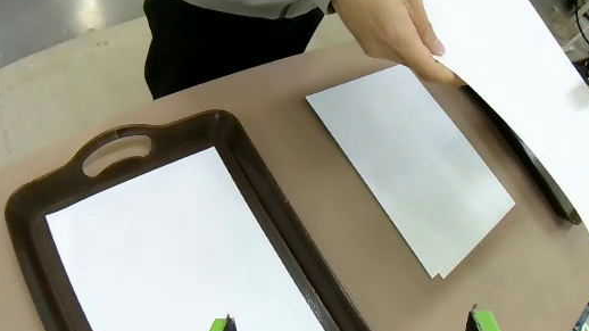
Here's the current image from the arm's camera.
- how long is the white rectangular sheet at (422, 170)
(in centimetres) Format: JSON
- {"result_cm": 30.0}
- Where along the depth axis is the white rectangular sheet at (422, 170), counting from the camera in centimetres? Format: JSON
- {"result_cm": 57.7}
